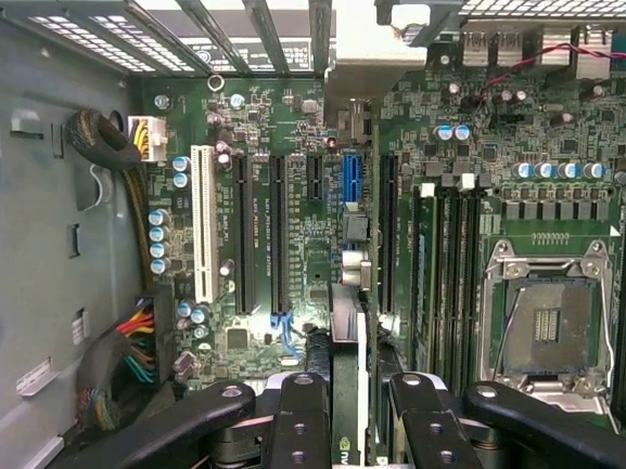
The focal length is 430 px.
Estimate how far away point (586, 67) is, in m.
0.208
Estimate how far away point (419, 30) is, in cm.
15.5
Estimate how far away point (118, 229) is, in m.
0.223
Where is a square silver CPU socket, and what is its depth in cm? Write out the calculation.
Location: (545, 323)
Edge pixels: (481, 325), (608, 325)
Size in the image = 608 − 481 = 127 px
Real size ≈ 7.6 cm
Depth = focal length × real size / size in the image = 430 × 7.6 / 127 = 25.7 cm
